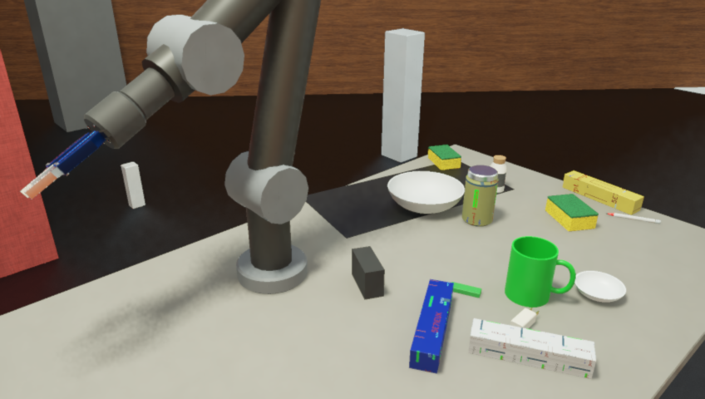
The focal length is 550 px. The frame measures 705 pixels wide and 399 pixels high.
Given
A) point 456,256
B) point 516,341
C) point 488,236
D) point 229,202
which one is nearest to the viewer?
point 516,341

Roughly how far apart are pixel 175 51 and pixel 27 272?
1.919 meters

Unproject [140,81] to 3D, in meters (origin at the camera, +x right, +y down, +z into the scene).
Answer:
(-0.304, -0.168, 0.780)

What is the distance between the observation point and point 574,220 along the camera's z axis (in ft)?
4.016

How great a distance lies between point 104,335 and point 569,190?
1138mm

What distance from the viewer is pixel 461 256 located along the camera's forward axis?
1.142m

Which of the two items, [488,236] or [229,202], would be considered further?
[229,202]

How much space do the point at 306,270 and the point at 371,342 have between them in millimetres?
222

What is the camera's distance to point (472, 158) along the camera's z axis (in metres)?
1.626

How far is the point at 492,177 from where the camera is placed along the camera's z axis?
1.200 m

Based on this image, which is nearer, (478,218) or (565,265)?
(565,265)

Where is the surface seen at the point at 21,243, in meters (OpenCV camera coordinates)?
(-1.358, 0.182, 2.236)

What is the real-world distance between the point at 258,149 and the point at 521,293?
0.534 m

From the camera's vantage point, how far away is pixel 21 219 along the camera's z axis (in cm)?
220.4

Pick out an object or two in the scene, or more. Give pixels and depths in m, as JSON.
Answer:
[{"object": "block", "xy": [466, 290], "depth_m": 1.017}, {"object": "charger", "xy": [525, 318], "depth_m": 0.928}, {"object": "sponge", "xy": [571, 212], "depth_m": 1.234}, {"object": "bowl", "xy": [426, 191], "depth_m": 1.395}]

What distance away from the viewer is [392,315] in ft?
3.174

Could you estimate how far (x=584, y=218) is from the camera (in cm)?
122.7

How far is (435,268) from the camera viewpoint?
110.2 centimetres
